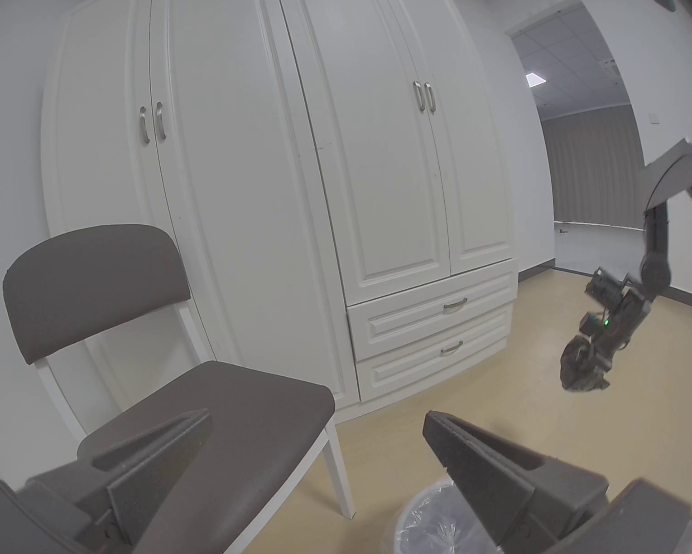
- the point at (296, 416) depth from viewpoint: 28.9 cm.
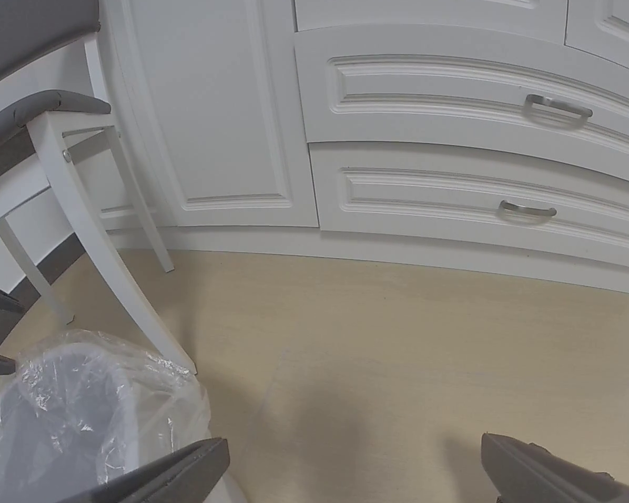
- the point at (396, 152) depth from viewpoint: 44.2 cm.
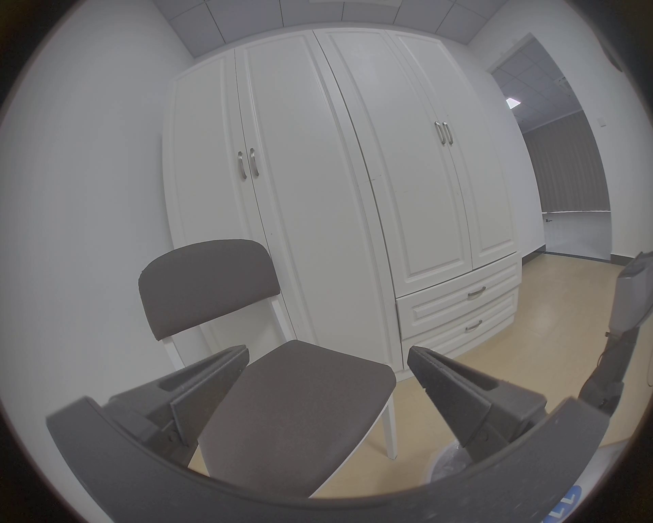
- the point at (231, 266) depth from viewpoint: 46.1 cm.
